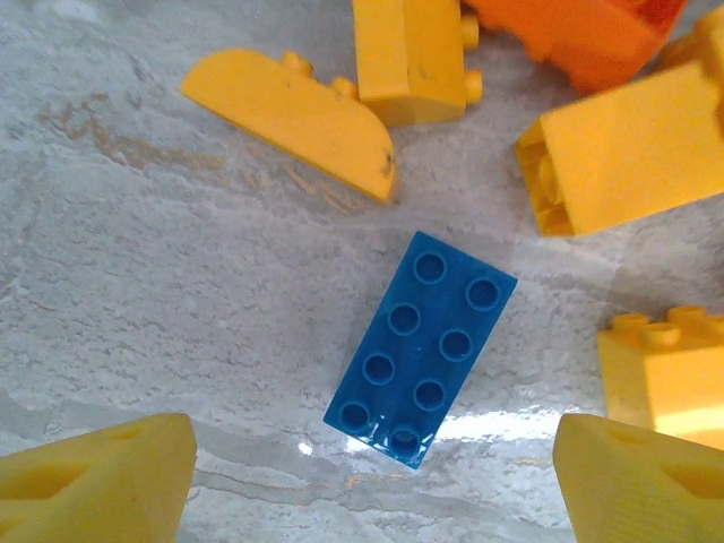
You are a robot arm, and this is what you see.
Operator: is the blue lego seen at (421, 348) narrow enough for a gripper opening of 60 millimeters?
Robot: Yes
Operator: Horizontally speaking, does the orange lego seen at (577, 34) need to move left or right to be in the middle of the image?
Robot: Left
Operator: If the robot picked up the yellow block seen at (408, 57), which horizontal direction would it need to carry it to reach the orange lego seen at (577, 34)?
Robot: Right
